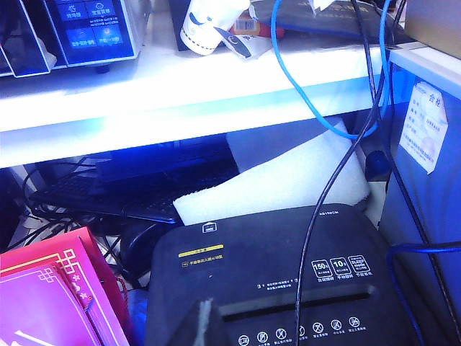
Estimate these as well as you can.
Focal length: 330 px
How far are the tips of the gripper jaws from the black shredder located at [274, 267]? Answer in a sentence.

The gap from the gripper tips to the black shredder located at [274, 267] is around 35.8 centimetres.

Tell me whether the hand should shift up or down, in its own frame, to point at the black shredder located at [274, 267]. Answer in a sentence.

In the end effector's frame, pointing straight at the black shredder located at [274, 267] requires the gripper to move down.

